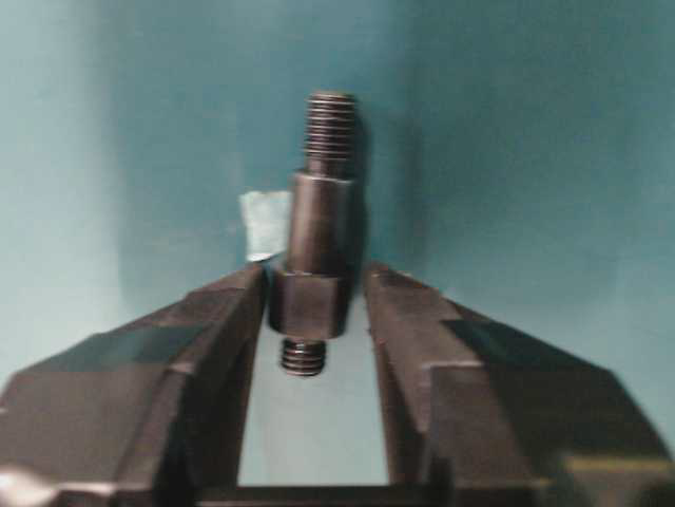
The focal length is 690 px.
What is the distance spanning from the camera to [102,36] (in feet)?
0.469

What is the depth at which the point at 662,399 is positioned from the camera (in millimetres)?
187

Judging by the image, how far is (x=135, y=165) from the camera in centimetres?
15.3

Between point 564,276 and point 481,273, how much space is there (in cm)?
2.1

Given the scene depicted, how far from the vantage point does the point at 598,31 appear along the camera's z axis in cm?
15.0

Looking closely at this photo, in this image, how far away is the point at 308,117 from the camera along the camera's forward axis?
0.161 metres

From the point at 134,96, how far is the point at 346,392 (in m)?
0.089

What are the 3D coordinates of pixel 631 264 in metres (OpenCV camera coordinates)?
(0.074, 0.000, 0.171)

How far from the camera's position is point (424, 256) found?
0.166 m

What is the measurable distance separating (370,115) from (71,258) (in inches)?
3.01

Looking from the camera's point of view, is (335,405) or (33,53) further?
(335,405)

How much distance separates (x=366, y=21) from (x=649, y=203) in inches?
3.19

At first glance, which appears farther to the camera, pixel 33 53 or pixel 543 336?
pixel 543 336

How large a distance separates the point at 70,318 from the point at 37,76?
5.6 centimetres

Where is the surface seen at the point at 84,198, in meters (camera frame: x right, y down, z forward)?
(-0.056, -0.015, 0.155)

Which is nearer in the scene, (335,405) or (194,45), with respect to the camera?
(194,45)

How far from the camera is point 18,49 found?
0.142 metres

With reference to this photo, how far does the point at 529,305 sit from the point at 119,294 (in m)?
0.101

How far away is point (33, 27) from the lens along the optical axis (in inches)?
5.56

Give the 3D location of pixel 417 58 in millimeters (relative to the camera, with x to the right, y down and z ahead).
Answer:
(18, -45, 149)

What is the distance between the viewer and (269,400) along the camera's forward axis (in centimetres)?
17.7
